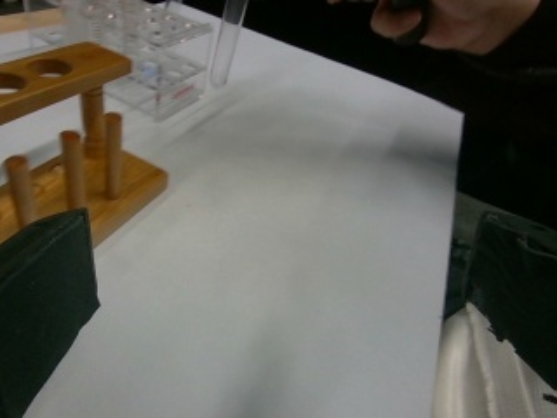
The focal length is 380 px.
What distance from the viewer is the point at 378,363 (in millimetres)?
212

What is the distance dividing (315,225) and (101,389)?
177 mm

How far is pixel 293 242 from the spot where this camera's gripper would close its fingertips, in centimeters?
15.2

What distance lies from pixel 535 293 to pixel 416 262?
0.720 ft

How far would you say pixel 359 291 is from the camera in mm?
247

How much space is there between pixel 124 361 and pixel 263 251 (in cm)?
11.0

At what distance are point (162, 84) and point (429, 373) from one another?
289 millimetres

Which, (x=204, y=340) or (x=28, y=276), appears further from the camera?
(x=204, y=340)

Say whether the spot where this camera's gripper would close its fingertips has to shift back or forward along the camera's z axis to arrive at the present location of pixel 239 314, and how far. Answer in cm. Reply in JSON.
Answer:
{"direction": "forward", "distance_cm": 9.6}

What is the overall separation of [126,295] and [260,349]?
3.07 inches

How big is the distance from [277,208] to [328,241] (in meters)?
0.045

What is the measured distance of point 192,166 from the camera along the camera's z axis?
30.1 cm

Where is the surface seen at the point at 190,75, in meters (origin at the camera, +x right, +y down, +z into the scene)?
(-0.084, -0.127, 0.354)

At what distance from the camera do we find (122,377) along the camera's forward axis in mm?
168

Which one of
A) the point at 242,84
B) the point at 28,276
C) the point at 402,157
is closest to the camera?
the point at 28,276

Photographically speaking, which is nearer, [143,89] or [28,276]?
[28,276]

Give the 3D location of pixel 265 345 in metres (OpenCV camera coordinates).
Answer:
(-0.007, 0.073, 0.201)

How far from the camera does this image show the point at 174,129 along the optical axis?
336 mm

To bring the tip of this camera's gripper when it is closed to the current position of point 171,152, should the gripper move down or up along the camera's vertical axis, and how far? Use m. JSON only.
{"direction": "up", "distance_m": 0.055}

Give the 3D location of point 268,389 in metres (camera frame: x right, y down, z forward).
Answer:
(-0.005, 0.088, 0.183)

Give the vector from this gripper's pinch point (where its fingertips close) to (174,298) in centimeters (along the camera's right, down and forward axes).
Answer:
(-5.7, 4.2, 9.2)

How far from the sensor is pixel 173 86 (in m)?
0.335

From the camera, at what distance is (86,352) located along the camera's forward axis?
17.1 cm

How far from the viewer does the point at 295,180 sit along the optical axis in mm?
324

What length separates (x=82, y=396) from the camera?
15.7 cm

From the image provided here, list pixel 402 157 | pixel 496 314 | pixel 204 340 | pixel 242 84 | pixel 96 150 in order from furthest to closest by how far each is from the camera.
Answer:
pixel 242 84 → pixel 402 157 → pixel 96 150 → pixel 204 340 → pixel 496 314

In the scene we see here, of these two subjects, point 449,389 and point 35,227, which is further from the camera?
point 449,389
